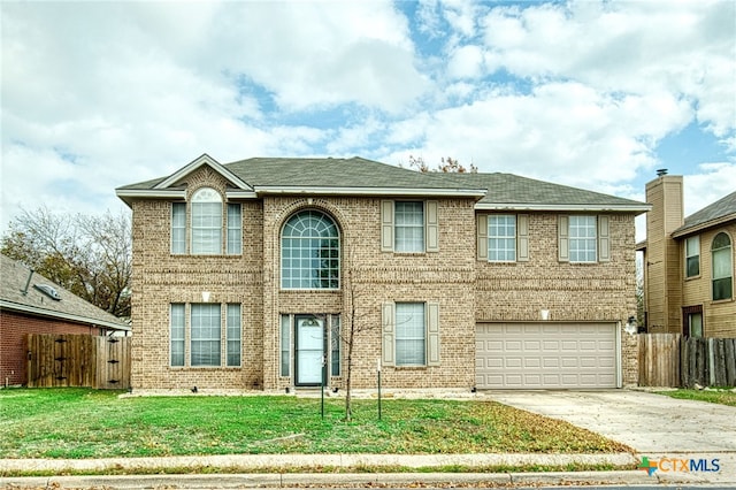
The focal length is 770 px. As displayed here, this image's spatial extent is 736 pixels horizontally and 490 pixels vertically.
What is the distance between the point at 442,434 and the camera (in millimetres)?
12422

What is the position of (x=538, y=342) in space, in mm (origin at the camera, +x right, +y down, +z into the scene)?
(4985, 2836, 22484)

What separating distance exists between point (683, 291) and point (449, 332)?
11.4 meters

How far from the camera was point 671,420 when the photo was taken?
49.4 ft

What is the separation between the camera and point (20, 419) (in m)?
14.7

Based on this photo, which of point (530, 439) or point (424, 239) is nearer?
point (530, 439)

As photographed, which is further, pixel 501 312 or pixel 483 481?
pixel 501 312

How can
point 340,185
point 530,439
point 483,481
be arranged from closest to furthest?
1. point 483,481
2. point 530,439
3. point 340,185

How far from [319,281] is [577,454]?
11073mm

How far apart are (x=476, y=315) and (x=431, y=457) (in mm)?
11582

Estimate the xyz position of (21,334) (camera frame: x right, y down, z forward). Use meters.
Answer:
(-11.40, 2.93, 25.33)

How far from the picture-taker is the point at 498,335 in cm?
2239

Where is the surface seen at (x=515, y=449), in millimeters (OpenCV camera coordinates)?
(2167, 2994, 11297)

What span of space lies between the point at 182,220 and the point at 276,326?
3908mm

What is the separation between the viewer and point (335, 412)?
49.8 ft

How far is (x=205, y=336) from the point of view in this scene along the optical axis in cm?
2091

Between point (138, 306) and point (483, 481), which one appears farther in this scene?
point (138, 306)

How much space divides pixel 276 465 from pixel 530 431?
4526 millimetres

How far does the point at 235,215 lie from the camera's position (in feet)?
69.3

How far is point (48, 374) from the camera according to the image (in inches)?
974

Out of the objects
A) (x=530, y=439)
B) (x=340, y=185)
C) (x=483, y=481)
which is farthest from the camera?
(x=340, y=185)

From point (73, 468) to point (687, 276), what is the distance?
22.9 m

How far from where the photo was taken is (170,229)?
20875 millimetres
